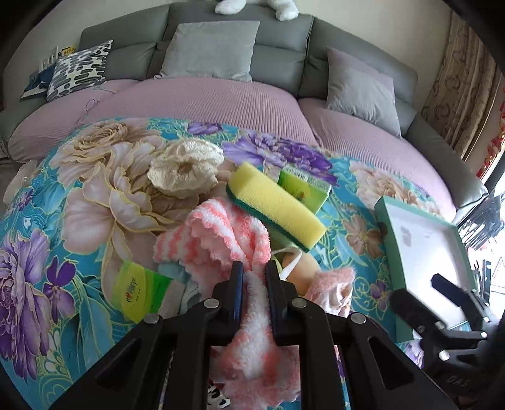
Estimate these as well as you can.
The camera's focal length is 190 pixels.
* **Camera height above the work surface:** 17.9 centimetres
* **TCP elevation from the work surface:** 5.6 centimetres
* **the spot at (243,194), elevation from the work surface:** 7.2 centimetres
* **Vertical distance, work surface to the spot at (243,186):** 7.6 centimetres
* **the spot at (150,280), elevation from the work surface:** 3.8 centimetres
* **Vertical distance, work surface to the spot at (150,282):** 3.8 centimetres
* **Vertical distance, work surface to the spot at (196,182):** 2.3 centimetres
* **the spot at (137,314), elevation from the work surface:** 3.1 centimetres
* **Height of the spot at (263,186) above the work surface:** 7.7 centimetres
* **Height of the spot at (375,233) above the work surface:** 0.0 centimetres
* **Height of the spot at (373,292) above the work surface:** 0.0 centimetres
